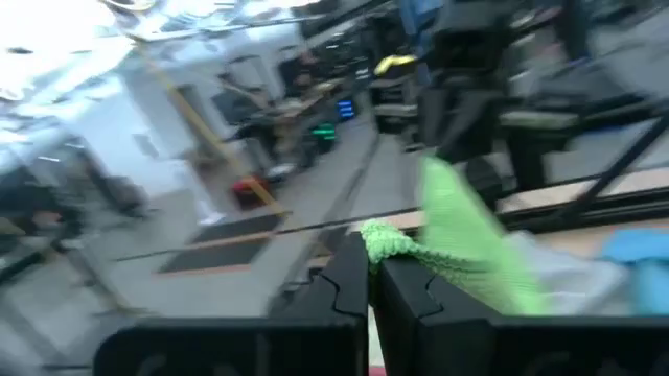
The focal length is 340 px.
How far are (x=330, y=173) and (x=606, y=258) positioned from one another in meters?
3.768

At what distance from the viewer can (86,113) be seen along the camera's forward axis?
12.973ft

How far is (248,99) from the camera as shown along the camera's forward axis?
4.376 meters

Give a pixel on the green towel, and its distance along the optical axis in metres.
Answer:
[386,243], 0.092 metres

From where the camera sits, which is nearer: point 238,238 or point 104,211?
point 238,238

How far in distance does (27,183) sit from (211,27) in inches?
106.74

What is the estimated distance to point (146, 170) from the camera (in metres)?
4.288

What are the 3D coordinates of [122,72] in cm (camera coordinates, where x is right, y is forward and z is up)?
(-259.1, 405.1, 143.2)

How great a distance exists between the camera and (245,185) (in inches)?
166.28

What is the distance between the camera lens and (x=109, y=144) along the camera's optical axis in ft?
13.430

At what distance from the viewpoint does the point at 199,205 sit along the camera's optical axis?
4.387 metres

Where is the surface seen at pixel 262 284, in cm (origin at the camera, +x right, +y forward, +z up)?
(-57.5, 262.4, -72.9)

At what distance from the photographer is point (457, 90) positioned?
0.967 ft

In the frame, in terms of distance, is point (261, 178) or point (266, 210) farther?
point (261, 178)

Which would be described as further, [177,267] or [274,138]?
[274,138]

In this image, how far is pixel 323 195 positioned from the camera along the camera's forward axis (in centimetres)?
371.2

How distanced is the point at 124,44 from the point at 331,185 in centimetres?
292.7

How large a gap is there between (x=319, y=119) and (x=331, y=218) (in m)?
1.806
